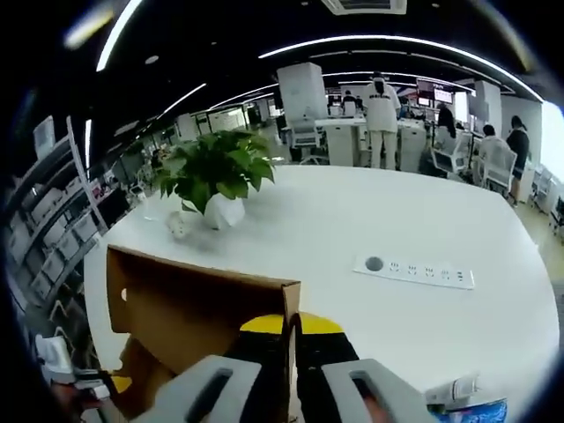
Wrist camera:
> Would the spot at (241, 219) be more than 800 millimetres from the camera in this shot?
No
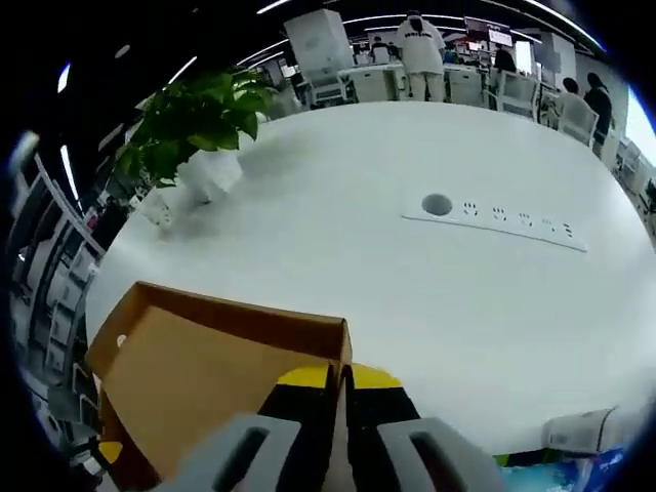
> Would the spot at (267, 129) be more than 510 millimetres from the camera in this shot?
Yes
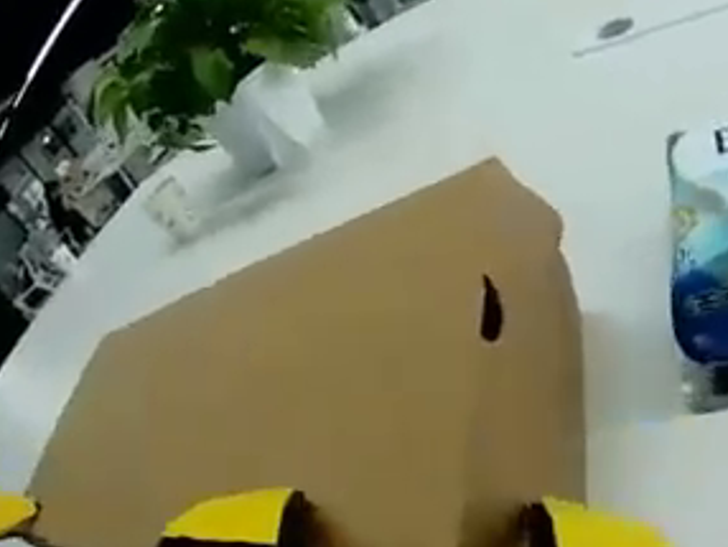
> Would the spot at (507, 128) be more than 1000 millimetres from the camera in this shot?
No
